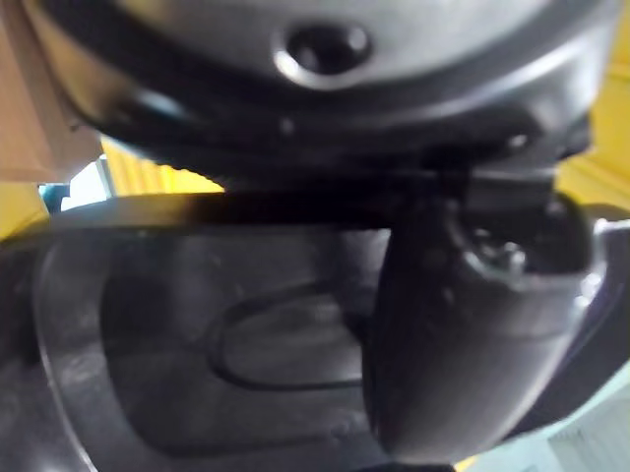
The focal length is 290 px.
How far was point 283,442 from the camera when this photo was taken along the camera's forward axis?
13.4cm

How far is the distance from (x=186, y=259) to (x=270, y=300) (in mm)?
30

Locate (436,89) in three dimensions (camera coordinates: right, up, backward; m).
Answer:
(0.018, 0.027, -0.050)

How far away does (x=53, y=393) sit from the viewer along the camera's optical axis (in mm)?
81

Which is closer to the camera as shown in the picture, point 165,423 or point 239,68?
point 239,68

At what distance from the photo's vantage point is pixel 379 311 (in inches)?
2.75

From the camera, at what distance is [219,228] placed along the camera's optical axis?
0.065 meters

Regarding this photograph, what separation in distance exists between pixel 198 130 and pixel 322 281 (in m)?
0.063

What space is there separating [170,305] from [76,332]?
0.024 m

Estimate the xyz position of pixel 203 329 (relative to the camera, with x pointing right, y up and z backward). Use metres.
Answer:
(-0.044, -0.028, -0.104)

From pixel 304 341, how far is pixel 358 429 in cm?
5.8

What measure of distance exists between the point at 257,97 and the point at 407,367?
0.193ft

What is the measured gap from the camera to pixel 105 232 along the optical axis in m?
0.063

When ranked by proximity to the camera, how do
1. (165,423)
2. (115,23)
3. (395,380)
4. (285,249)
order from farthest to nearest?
(165,423) > (285,249) > (395,380) > (115,23)

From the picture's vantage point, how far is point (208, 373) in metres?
0.113

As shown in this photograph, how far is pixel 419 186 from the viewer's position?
63mm

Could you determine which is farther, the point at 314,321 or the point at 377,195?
the point at 314,321

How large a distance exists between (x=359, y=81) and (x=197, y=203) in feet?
0.148

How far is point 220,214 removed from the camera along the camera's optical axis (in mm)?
66

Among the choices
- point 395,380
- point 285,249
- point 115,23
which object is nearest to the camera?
point 115,23

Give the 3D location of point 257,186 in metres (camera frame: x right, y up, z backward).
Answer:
(-0.017, 0.016, -0.073)

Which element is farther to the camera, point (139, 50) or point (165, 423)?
point (165, 423)

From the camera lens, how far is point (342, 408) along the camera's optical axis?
0.132 m
